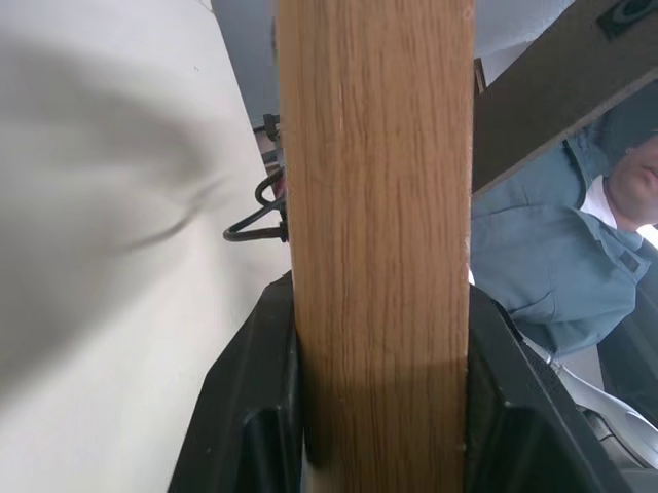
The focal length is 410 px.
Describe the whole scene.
A dark gripper holds a piece of wood with a visible grain close to the camera. A plain white surface fills the left side, with a shadow on it and some black cables near its edge. On the right, a person in a blue-grey shirt is partly visible, with a dark beam crossing above them.
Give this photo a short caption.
Gripper holding a wooden block
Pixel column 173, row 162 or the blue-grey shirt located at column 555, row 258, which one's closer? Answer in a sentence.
Of the blue-grey shirt located at column 555, row 258 and pixel column 173, row 162, nearest the camera position is pixel column 173, row 162.
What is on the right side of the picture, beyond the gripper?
It is a person wearing a blue-grey collared shirt over a white undershirt.
